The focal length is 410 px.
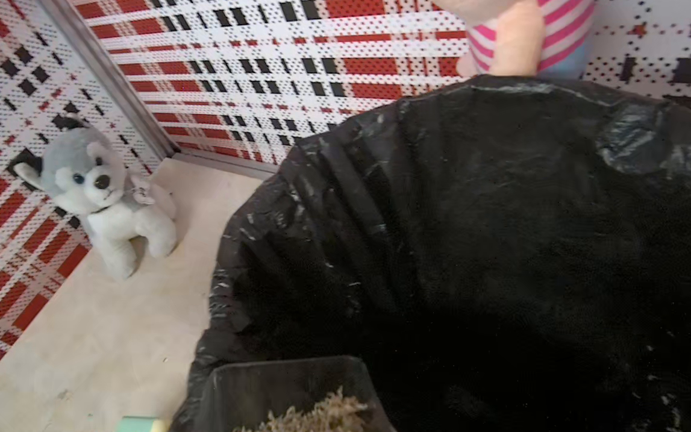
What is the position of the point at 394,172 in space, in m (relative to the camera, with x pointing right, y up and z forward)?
(0.028, 0.024, 0.259)

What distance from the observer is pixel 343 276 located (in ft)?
0.87

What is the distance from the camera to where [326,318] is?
0.882 feet

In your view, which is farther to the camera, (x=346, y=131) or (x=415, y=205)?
(x=415, y=205)

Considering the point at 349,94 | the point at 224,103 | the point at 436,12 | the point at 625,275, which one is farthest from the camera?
the point at 224,103

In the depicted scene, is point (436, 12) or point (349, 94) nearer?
point (436, 12)

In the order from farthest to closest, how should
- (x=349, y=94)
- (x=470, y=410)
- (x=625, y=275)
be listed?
(x=349, y=94)
(x=470, y=410)
(x=625, y=275)

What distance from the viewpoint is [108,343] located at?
56.9 cm

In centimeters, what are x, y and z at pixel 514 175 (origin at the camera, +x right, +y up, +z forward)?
(9.4, 2.0, 25.1)

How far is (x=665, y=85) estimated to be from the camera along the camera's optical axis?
1.245 feet

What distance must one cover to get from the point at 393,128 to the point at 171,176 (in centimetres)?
66.5

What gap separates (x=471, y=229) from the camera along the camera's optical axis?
0.28m

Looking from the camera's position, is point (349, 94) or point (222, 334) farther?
point (349, 94)

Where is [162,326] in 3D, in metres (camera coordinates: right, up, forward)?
(-0.274, -0.154, 0.561)

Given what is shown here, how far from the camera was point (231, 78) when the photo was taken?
0.62 metres

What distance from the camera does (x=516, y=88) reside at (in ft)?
0.73

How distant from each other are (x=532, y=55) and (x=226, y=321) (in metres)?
0.24

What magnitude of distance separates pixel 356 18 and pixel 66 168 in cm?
41.7

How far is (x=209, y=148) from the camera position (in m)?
0.81

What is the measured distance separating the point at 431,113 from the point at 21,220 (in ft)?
2.46

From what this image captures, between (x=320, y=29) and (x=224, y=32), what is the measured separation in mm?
154

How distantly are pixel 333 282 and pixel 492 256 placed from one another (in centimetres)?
11.1

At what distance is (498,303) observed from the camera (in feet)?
1.01
